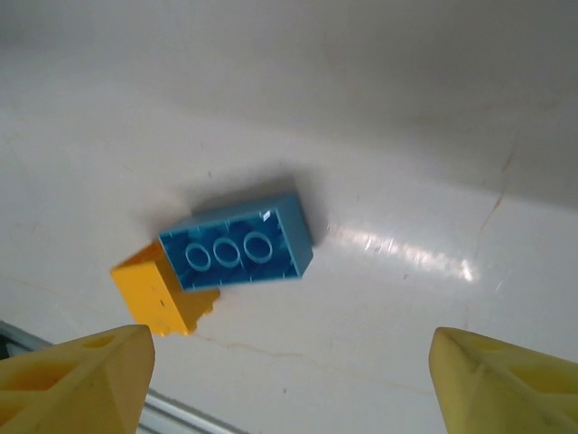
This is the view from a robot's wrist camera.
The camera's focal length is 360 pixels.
* **the spot at pixel [311, 190] depth:** 154 mm
* **the spot at pixel [395, 393] camera distance:** 180 mm
* **measured depth of the spot at pixel [91, 61]:** 167 mm
* **the spot at pixel [178, 116] depth value:** 162 mm
